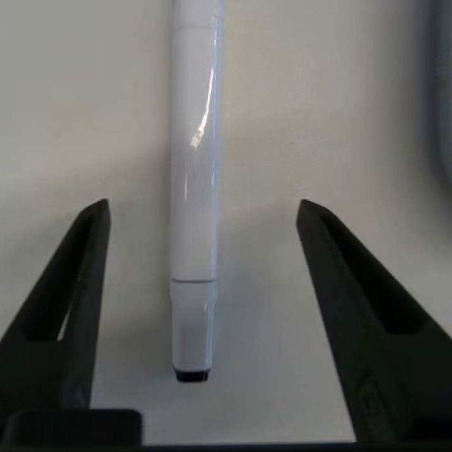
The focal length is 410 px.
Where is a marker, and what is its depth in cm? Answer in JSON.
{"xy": [196, 189], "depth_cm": 14.7}
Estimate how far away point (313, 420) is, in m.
0.17
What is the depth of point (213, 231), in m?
0.15
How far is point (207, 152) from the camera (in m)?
0.15
